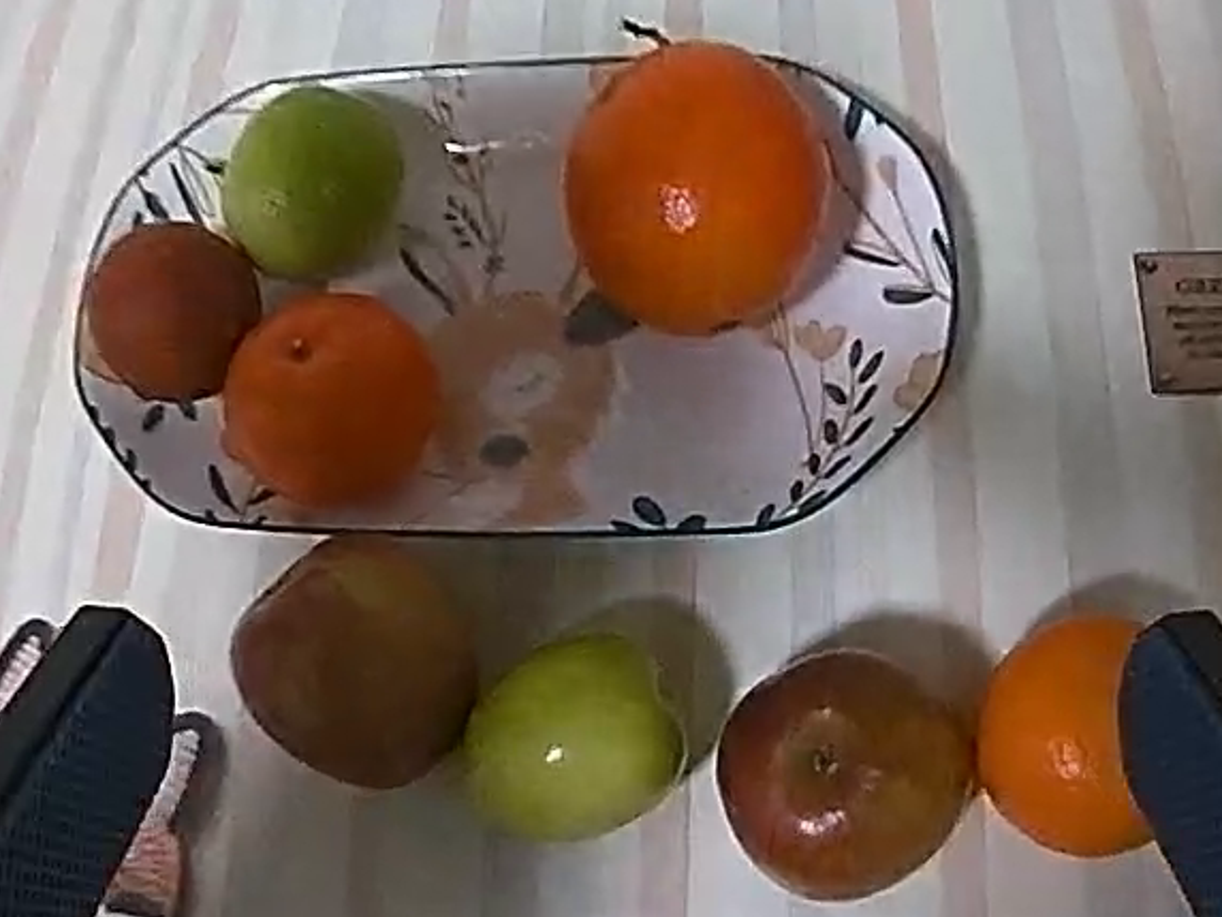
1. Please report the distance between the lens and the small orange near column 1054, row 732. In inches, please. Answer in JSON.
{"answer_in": 11.7}
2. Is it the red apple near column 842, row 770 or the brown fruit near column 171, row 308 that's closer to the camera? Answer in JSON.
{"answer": "red apple"}
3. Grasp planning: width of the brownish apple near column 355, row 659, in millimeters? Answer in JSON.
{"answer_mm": 63}
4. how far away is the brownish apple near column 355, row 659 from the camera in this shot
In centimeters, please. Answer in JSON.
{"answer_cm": 31.2}
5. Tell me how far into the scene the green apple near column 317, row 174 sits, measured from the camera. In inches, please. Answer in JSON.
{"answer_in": 15.1}
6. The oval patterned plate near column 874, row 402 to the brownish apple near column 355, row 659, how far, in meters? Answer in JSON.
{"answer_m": 0.159}
